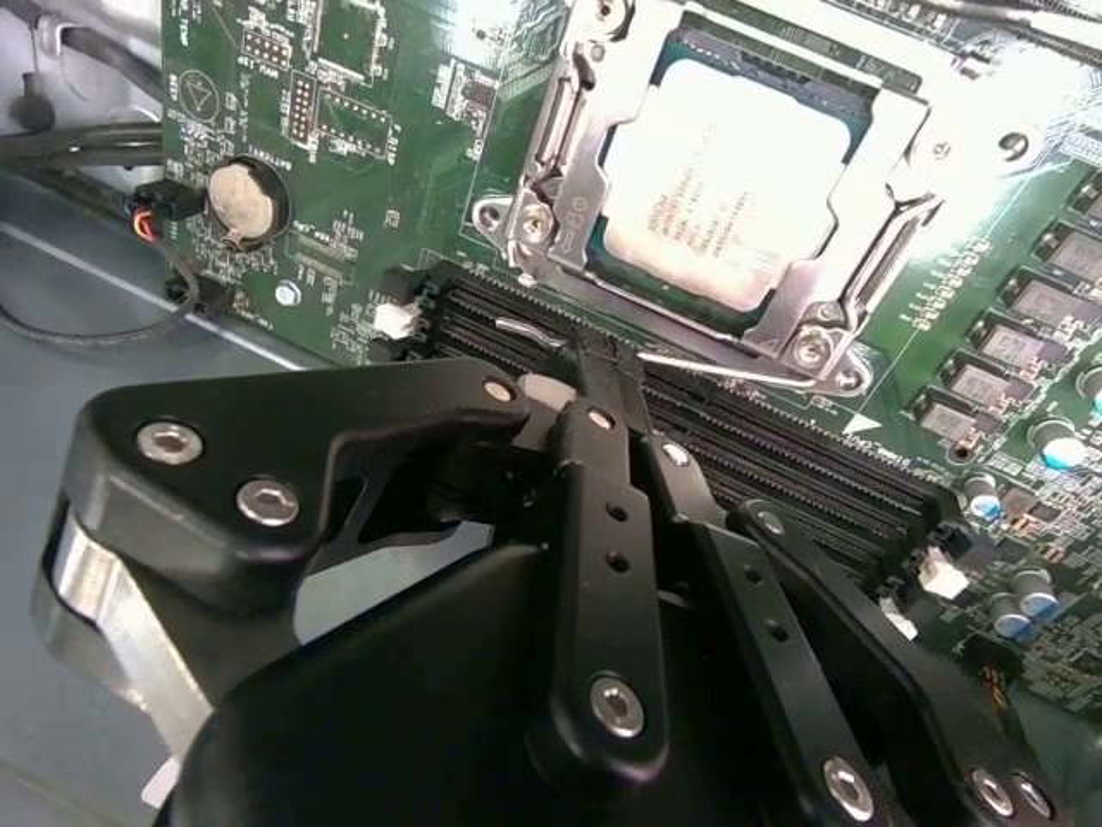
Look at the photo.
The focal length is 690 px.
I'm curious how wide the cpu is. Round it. 5 cm
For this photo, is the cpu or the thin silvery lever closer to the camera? the cpu
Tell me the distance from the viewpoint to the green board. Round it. 16 cm
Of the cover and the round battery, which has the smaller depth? the cover
